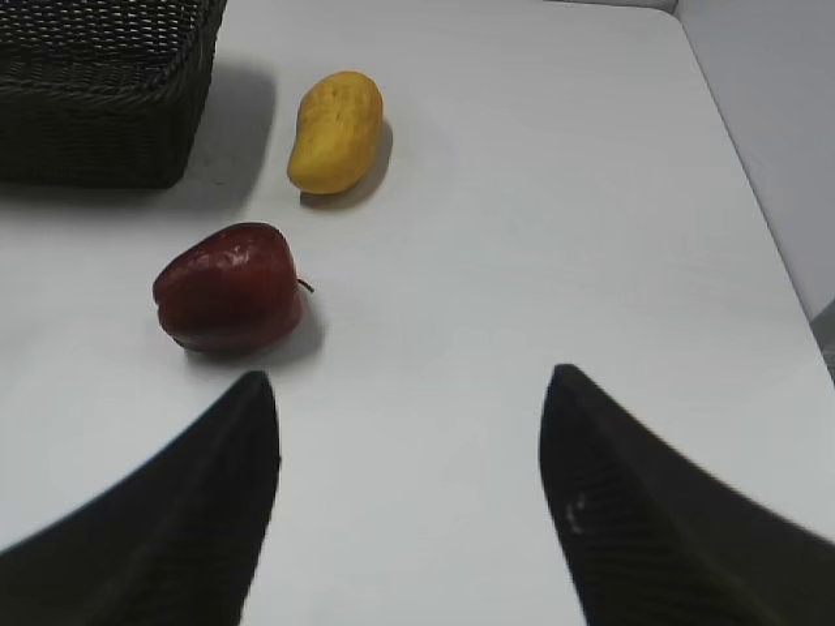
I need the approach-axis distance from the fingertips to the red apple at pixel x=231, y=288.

0.211 m.

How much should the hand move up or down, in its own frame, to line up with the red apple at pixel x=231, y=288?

0.067 m down.

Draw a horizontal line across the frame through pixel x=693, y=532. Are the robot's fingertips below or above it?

Above.

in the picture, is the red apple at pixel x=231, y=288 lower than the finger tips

No.

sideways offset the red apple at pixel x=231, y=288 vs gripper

0.093 m left.

